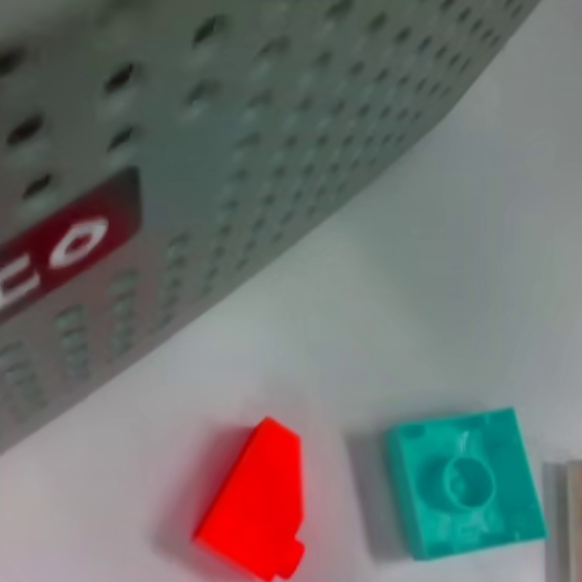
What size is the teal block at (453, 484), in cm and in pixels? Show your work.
Real size ≈ 3.3 cm
Opposite edges: (396, 495), (530, 471)
Apparent size = √((530 − 396)² + (495 − 471)²) = 136 px
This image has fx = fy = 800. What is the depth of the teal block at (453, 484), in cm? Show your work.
Distance from the camera = focal length × real size ÷ apparent size = 800 × 3.3 ÷ 136 = 19.4 cm
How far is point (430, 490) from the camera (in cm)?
19.2
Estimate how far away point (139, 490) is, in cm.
18.8
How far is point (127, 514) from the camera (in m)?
0.186
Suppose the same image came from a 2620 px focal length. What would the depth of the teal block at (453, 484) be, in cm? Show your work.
Distance from the camera = focal length × real size ÷ apparent size = 2620 × 3.3 ÷ 136 = 63.6 cm
